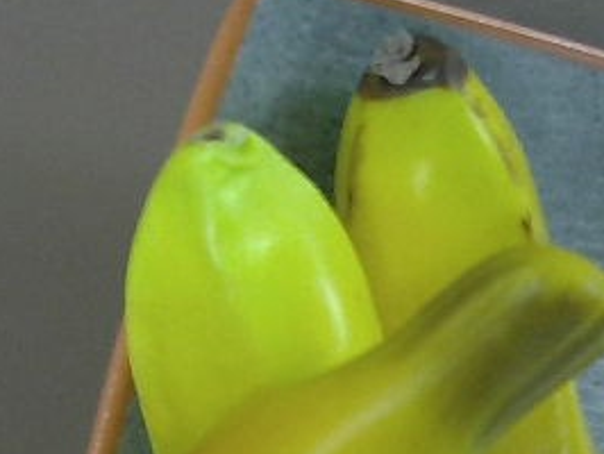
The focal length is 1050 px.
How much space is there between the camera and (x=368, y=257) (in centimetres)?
17.9

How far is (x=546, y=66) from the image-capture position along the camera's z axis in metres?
0.204

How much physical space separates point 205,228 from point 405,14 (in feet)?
0.202

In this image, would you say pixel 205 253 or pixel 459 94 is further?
pixel 459 94

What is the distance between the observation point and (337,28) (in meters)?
0.185

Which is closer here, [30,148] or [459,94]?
[459,94]

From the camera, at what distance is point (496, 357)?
0.139 meters

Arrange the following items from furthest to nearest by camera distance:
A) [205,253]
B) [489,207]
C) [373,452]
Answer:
[489,207], [205,253], [373,452]

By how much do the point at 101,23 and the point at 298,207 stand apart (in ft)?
0.313

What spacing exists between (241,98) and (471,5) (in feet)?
0.339

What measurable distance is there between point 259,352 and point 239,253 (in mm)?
14

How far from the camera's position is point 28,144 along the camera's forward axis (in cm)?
22.7

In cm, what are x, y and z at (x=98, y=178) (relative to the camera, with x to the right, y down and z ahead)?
(-4.5, -1.1, 23.3)

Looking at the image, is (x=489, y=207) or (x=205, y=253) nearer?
(x=205, y=253)

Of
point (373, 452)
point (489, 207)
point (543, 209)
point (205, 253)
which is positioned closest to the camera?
point (373, 452)

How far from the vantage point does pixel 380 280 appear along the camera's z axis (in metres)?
0.178

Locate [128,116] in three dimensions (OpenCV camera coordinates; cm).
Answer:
(-3.9, -2.5, 23.4)

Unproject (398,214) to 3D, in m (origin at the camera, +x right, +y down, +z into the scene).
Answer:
(0.016, -0.002, 0.176)

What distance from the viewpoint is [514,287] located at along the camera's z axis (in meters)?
0.142

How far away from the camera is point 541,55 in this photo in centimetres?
20.3

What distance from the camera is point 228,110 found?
0.592 feet

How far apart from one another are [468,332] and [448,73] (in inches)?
2.11

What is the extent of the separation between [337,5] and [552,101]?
51 mm
